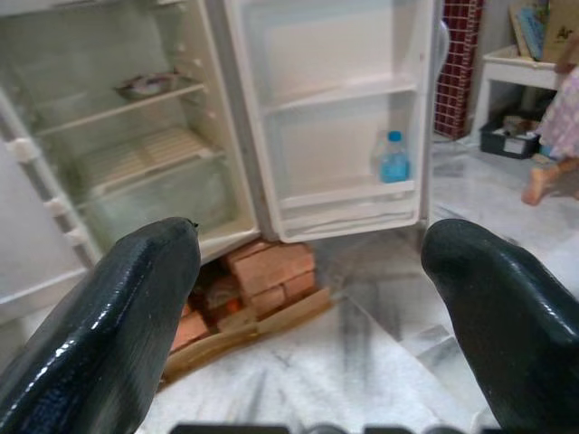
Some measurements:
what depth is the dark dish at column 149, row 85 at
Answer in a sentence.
Its depth is about 824 mm.
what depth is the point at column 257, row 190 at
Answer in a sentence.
Its depth is about 926 mm.
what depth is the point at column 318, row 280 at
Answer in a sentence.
Its depth is about 1166 mm.
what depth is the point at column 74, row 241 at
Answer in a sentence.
Its depth is about 768 mm.
